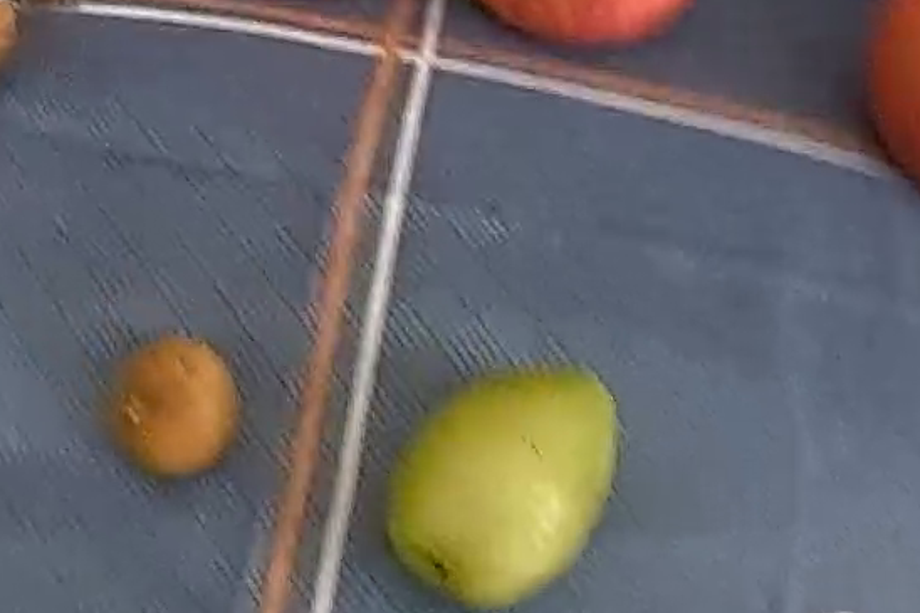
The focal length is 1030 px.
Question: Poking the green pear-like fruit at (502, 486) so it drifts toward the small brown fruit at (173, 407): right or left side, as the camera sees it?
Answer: Right

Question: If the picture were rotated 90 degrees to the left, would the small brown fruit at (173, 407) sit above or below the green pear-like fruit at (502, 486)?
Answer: Below

